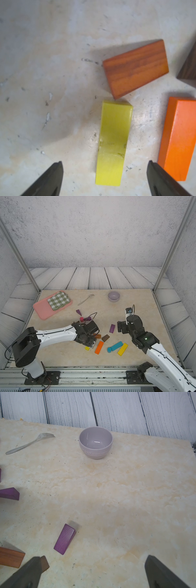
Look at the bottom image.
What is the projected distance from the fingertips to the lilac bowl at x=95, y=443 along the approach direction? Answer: Around 38.0cm forward.
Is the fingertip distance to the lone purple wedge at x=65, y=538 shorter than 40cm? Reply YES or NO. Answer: YES.
